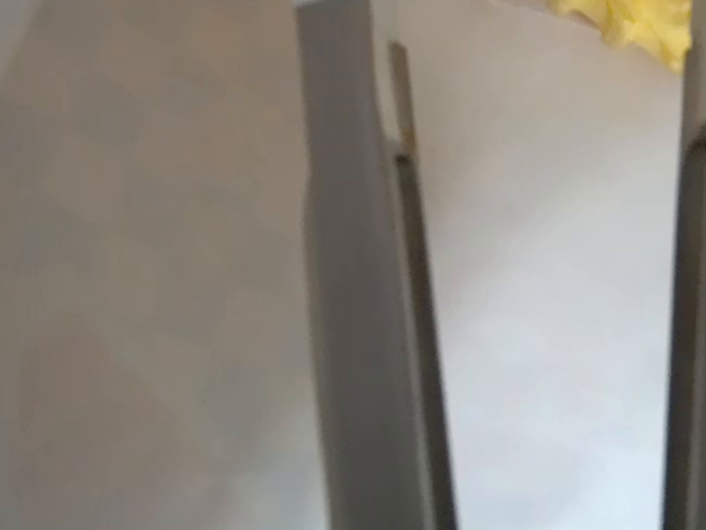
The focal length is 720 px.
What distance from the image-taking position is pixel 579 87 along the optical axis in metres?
0.200

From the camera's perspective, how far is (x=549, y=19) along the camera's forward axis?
0.197 meters

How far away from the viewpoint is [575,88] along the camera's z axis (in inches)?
7.87

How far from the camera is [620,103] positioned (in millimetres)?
199

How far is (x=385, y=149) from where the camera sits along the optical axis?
6.8cm

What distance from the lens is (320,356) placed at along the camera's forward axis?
71 millimetres

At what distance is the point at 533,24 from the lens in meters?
0.198

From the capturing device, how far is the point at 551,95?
0.201 meters

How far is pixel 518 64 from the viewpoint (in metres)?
0.200
